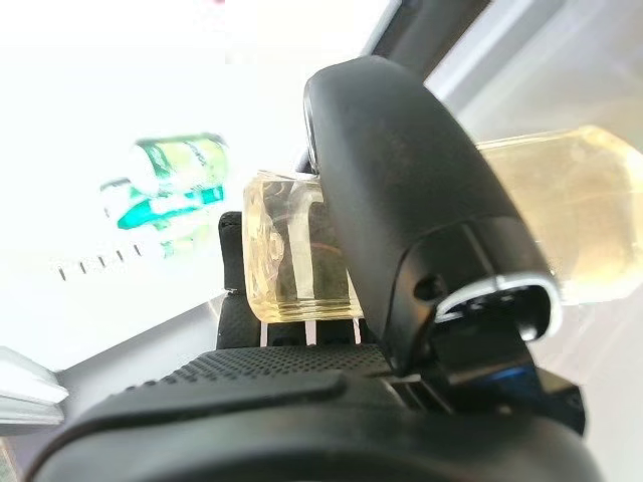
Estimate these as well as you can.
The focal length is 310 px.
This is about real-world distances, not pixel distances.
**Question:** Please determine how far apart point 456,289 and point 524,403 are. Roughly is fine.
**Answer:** About 2 cm

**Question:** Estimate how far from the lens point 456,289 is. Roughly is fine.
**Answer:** About 5 cm

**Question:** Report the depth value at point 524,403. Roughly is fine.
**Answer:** About 5 cm

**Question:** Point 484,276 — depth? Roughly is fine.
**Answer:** About 5 cm

